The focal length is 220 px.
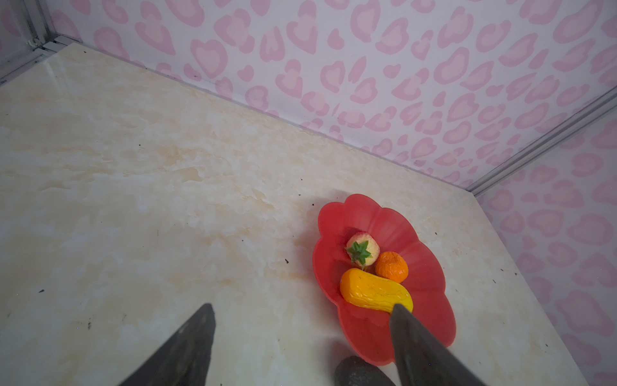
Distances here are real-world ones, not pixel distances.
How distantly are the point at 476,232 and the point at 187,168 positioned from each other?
736mm

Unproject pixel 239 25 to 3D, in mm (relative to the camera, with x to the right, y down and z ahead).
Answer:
(-121, -304, 420)

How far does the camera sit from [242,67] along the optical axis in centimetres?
47.5

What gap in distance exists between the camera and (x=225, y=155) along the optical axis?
0.40 meters

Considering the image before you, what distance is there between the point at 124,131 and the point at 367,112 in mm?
512

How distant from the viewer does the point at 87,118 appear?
12.93 inches

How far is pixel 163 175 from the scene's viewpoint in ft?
1.07

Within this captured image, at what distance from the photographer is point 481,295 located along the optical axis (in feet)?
1.53

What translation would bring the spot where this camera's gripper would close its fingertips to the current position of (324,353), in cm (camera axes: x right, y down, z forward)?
(3.0, 14.3, 18.4)

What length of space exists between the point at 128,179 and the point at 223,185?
0.417 ft

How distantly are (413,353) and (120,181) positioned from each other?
36.8 centimetres

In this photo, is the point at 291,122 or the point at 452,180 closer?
the point at 291,122

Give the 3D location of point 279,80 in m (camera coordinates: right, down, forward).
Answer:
(-0.052, -0.240, 0.497)

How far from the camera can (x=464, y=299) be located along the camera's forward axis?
0.44 meters

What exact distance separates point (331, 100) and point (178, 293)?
481mm

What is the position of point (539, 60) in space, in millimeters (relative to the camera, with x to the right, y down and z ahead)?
(526, -273, 477)

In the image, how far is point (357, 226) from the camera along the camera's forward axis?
40.4 cm

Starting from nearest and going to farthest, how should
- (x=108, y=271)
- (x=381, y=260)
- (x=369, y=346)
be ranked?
(x=108, y=271)
(x=369, y=346)
(x=381, y=260)

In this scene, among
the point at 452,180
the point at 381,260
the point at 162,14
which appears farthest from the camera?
the point at 452,180

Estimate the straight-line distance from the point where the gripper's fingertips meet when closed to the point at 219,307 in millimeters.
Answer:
209

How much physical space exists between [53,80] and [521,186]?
1136 mm

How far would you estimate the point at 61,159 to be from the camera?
0.923 feet

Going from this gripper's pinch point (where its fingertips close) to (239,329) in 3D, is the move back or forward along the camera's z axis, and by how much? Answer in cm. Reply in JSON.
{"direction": "forward", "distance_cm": 16.1}

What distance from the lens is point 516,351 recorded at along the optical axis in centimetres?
41.6

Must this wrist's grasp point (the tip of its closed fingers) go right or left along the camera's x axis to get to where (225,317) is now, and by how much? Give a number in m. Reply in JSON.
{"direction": "left", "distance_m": 0.090}

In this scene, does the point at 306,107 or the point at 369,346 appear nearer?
the point at 369,346

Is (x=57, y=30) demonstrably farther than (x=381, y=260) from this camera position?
Yes
